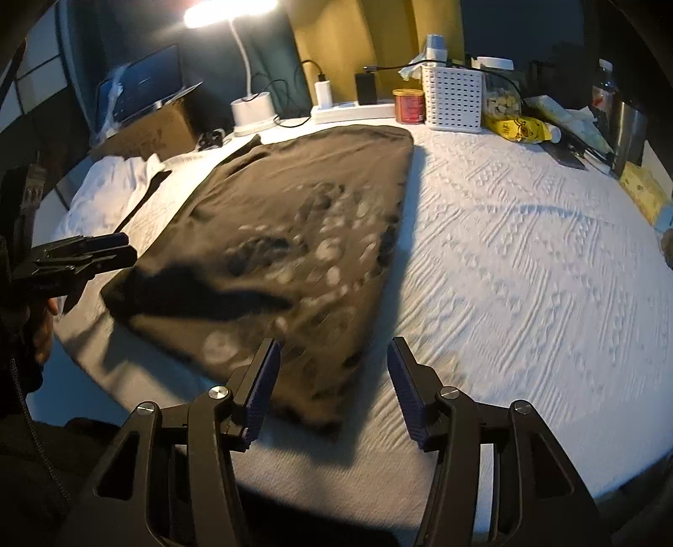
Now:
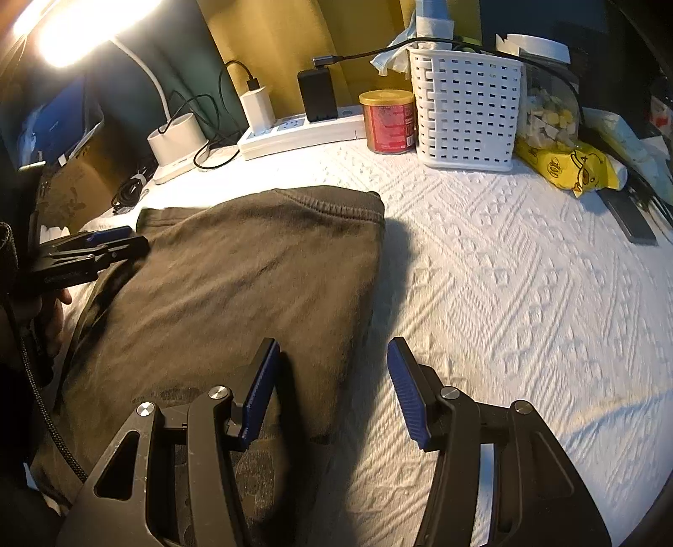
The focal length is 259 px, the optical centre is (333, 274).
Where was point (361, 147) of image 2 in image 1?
[391, 121]
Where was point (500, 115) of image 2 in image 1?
[470, 100]
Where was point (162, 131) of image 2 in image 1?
[246, 100]
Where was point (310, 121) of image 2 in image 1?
[360, 104]
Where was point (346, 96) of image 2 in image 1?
[382, 93]
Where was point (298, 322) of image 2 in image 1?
[381, 161]
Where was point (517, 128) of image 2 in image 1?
[482, 108]
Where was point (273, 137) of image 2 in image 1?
[335, 111]
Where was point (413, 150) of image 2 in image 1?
[423, 122]
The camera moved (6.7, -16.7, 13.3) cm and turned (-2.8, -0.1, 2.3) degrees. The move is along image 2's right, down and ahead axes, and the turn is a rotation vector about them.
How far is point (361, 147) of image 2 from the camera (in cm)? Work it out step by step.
Match in image 1: (391, 121)
Lens distortion: too large to triangulate
Estimated depth ≈ 26.6 cm
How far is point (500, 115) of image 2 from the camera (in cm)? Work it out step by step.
Match in image 1: (470, 100)
Lens distortion: too large to triangulate
Estimated depth ≈ 15.8 cm
